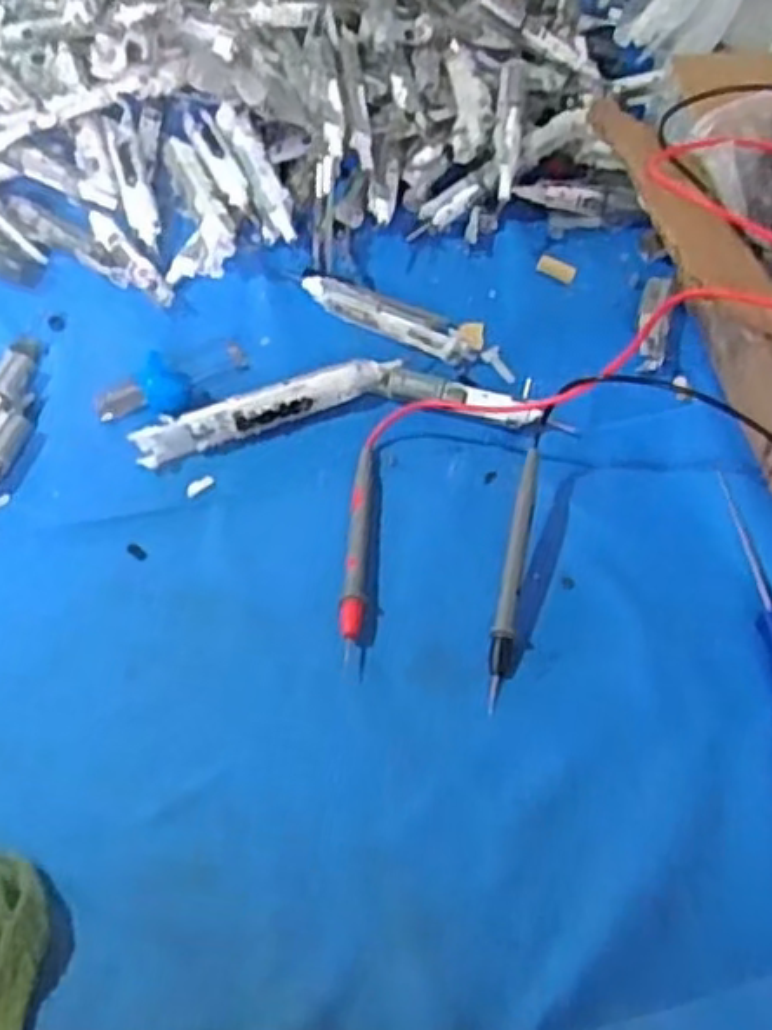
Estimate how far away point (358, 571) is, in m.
0.54
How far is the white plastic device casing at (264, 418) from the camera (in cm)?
60.9
